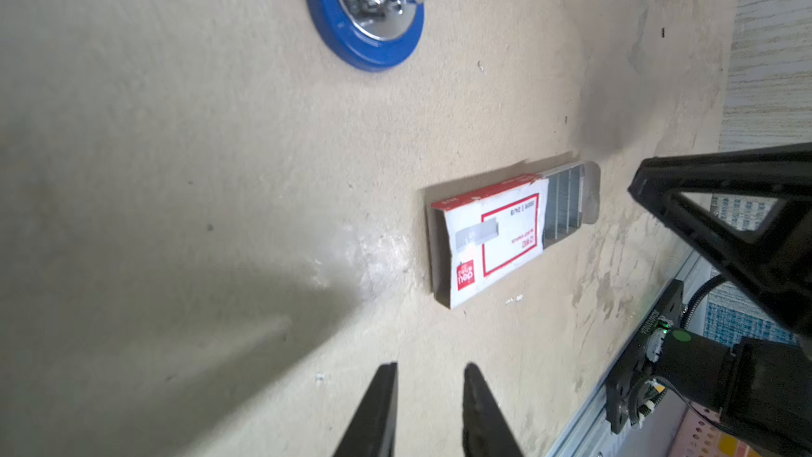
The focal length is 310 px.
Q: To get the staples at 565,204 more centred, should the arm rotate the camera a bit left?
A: no
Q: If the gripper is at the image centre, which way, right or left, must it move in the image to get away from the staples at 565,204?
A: left
